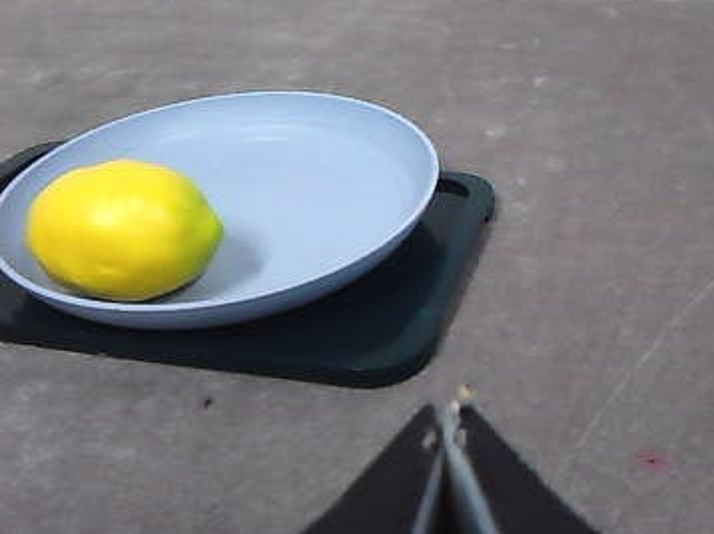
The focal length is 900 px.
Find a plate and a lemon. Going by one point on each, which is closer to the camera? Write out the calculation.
Plate: pixel (318, 182), depth ≈ 44.6 cm
Lemon: pixel (118, 228), depth ≈ 34.1 cm
Compare the depths: 34.1 < 44.6
Answer: lemon
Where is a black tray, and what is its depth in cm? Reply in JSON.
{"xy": [371, 335], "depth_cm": 35.2}
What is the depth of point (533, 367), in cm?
34.0
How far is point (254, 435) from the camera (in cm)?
31.5
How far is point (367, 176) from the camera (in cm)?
44.0
